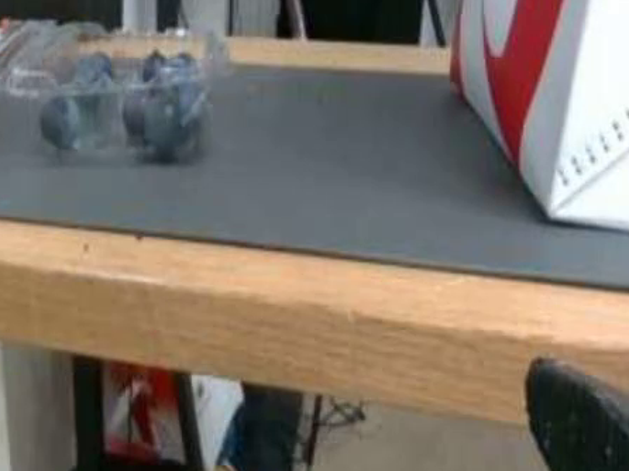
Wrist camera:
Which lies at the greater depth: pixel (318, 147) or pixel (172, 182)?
pixel (318, 147)
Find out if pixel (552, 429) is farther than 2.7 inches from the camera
yes
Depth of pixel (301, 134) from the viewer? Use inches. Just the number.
14.9
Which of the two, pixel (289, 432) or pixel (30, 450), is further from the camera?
pixel (289, 432)
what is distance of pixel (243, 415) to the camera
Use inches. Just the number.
59.4
